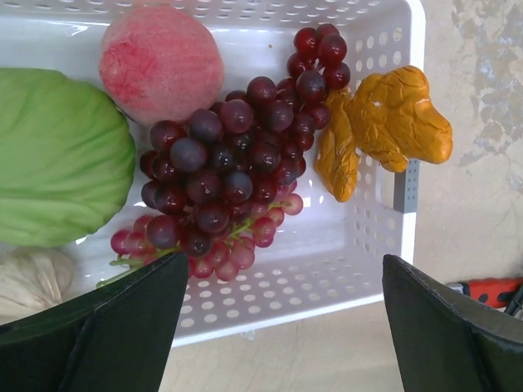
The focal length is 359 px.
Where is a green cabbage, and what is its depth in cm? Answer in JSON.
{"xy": [28, 153], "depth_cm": 16.7}
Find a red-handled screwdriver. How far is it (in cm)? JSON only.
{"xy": [489, 291], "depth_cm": 40.7}
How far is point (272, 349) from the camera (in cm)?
34.3
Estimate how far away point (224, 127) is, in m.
0.220
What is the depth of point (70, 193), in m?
0.182
